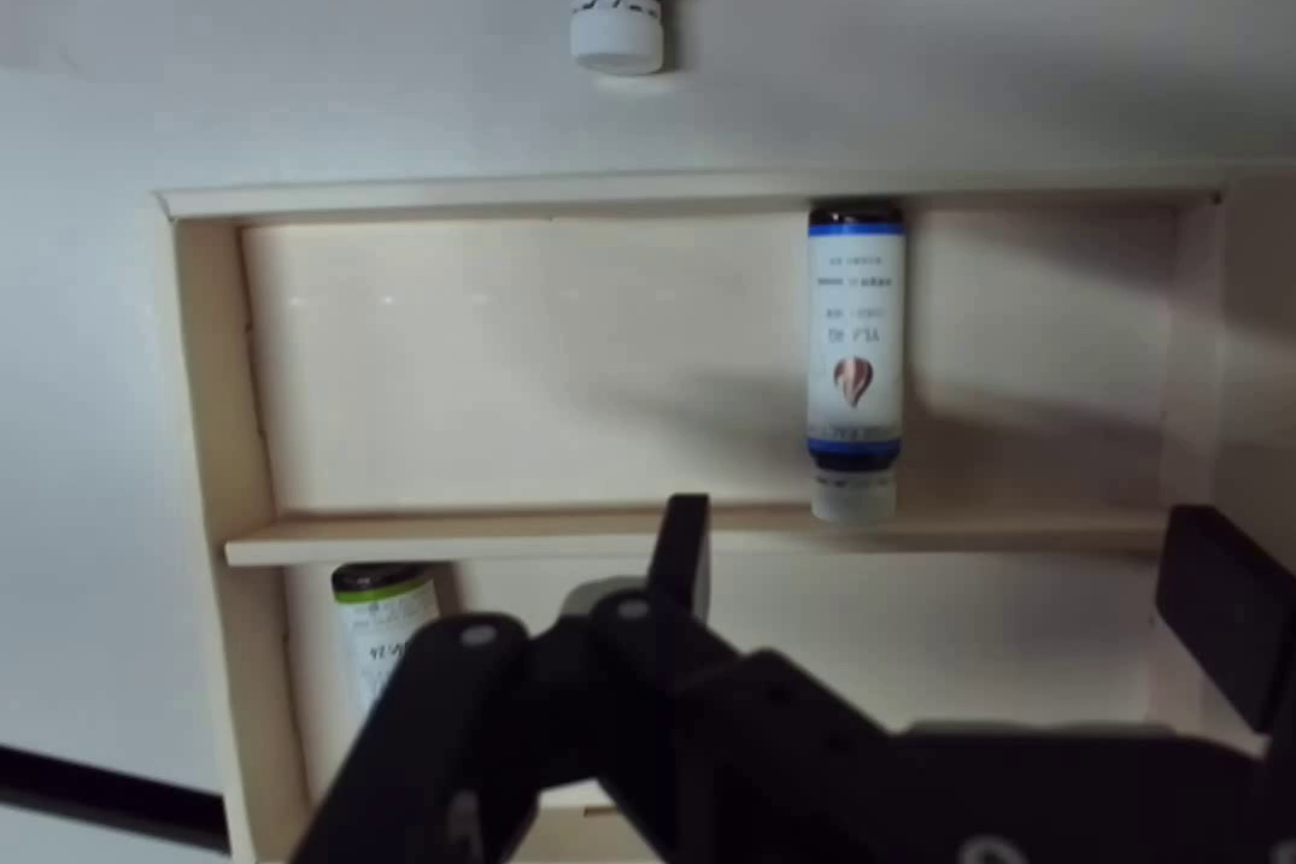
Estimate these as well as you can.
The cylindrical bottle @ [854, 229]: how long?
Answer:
0.078 m
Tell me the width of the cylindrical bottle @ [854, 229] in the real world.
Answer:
0.022 m
